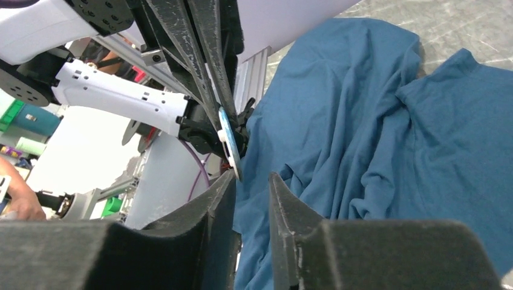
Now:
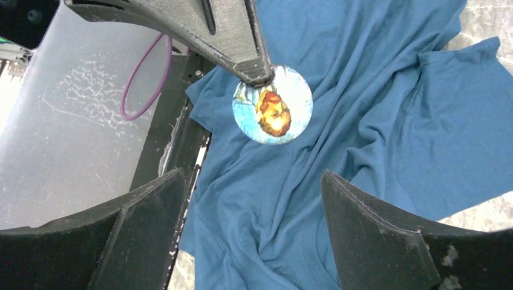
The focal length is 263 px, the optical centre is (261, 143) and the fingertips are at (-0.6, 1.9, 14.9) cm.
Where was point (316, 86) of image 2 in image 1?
[317, 158]
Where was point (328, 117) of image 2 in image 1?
[334, 181]
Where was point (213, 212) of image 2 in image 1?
out of view
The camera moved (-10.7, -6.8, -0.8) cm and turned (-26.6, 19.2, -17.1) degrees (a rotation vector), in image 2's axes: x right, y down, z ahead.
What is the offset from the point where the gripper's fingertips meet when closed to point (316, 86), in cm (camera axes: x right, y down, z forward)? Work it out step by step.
In image 1: (317, 158)
Lens distortion: small
Without the rotation = (317, 158) rotated by (26.6, -19.2, 17.1) degrees = (241, 35)
Parallax in x = 241 - 316 = -75 px
Pixels from centre = 241 - 261 = -20 px
Depth = (focal length * move right - pixels from centre * move ahead) / parallax = (263 * (-10.7) - (-20) * (-0.8)) / (-75) = (-2814.1 - 16) / (-75) = -2830.1 / (-75) = 37.7 cm
Right of the camera: about 8.0 cm
Down from the camera: about -8.3 cm
Offset = (right, down, depth) - fingertips = (8.0, -8.3, 37.7) - (-0.6, 1.9, 14.9) = (8.6, -10.2, 22.8) cm
If I closed now, would that point be between the fingertips? no
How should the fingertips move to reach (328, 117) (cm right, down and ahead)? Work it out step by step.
In image 1: (334, 181)
Lens distortion: small
Without the rotation = (334, 181) rotated by (26.6, -19.2, 17.1) degrees = (249, 64)
Parallax in x = 249 - 328 = -79 px
Pixels from centre = 249 - 261 = -12 px
Depth = (focal length * move right - pixels from centre * move ahead) / parallax = (263 * (-10.7) - (-12) * (-0.8)) / (-79) = (-2814.1 - 9.6) / (-79) = -2823.7 / (-79) = 35.7 cm
Right of the camera = (x - centre x) * depth / focal length = (328 - 261) * 35.7 / 263 = 9.1 cm
Down from the camera = (y - centre y) * depth / focal length = (117 - 143) * 35.7 / 263 = -3.5 cm
Offset = (right, down, depth) - fingertips = (9.1, -3.5, 35.7) - (-0.6, 1.9, 14.9) = (9.7, -5.4, 20.8) cm
If I closed now, would that point be between the fingertips? no
